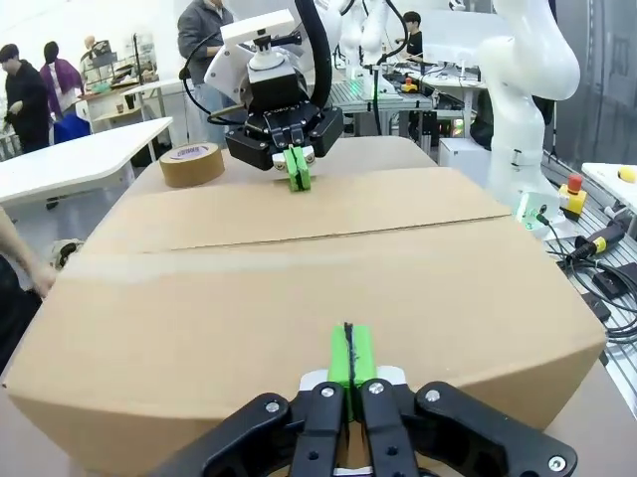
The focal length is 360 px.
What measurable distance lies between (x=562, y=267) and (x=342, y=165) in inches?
18.21

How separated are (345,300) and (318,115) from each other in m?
0.230

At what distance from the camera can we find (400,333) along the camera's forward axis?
0.569ft

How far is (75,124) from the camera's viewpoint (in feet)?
9.400

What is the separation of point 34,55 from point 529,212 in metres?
5.497

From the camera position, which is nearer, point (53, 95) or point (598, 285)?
point (598, 285)

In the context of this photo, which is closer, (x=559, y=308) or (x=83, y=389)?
(x=83, y=389)

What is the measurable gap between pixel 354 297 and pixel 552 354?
0.113 metres

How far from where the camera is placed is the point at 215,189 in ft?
1.078

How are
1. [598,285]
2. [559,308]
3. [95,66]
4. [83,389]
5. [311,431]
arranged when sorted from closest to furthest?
[311,431] < [83,389] < [559,308] < [598,285] < [95,66]

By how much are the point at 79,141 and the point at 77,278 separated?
132.1 cm

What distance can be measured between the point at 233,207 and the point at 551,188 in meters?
0.697

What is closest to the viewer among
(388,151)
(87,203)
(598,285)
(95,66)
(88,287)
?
(88,287)

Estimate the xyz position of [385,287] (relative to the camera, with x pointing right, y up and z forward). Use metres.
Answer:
(0.039, -0.025, 0.202)

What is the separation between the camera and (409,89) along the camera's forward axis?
2118 millimetres

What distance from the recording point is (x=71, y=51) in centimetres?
345.3

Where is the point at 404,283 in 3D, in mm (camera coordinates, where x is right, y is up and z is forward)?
(51, -24, 204)

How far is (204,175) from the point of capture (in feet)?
2.073

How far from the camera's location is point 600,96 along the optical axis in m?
2.419

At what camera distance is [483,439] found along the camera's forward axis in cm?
7.8

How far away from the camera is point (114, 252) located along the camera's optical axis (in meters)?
0.242

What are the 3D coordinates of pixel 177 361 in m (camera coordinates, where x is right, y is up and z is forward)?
(-0.069, -0.059, 0.163)

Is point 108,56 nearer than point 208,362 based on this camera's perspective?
No
